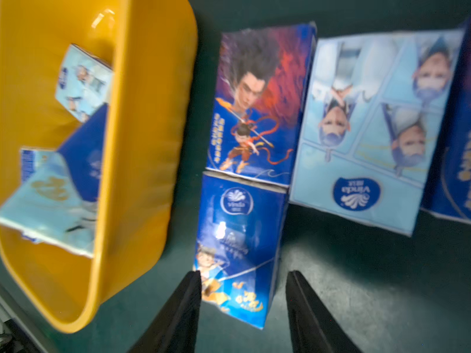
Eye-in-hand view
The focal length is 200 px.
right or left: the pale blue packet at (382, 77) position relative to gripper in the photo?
right
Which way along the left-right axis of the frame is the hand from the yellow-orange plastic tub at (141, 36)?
right
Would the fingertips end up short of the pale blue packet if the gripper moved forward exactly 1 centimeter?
yes
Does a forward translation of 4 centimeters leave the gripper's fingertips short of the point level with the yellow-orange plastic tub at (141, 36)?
yes
